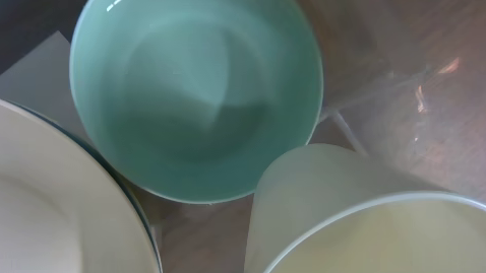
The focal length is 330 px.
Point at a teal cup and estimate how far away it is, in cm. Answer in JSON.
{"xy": [196, 62], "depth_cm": 20.1}
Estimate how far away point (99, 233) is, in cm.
18.4
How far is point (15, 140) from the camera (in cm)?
15.9
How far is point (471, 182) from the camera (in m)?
0.287
